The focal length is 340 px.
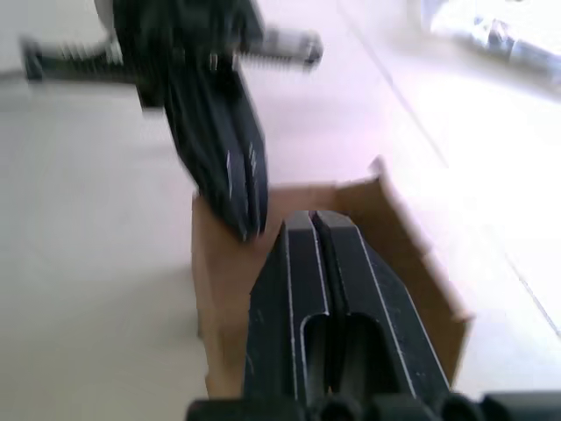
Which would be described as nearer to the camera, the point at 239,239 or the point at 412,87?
the point at 239,239

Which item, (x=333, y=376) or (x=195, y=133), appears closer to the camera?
(x=333, y=376)

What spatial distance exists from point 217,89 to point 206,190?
4.3 cm

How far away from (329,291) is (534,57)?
0.478 meters

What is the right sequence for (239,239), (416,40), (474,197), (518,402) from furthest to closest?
(416,40) → (474,197) → (239,239) → (518,402)

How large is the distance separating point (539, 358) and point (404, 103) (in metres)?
0.233

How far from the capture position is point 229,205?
130mm

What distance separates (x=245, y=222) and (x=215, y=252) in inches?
0.64

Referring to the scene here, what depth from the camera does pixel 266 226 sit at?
138mm

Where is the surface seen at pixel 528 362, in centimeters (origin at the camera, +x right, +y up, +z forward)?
(14.6, -9.1, 19.8)

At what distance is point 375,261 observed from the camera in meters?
0.069

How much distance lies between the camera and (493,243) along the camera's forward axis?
9.78 inches

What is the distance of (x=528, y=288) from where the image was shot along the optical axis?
23.1 centimetres

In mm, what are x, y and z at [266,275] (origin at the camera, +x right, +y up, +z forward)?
(-3, -13, 68)

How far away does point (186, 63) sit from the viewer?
0.455 feet

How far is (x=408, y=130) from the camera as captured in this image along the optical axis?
12.08 inches

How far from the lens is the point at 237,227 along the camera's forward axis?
0.130 metres

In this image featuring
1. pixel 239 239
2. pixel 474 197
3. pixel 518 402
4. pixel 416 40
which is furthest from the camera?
pixel 416 40

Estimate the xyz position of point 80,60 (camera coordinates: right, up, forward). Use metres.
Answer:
(-0.083, 0.061, 0.142)

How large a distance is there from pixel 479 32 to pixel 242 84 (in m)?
0.390

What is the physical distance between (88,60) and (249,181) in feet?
0.282

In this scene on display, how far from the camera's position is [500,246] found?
0.815 ft

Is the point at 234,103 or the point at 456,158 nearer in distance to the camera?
the point at 234,103
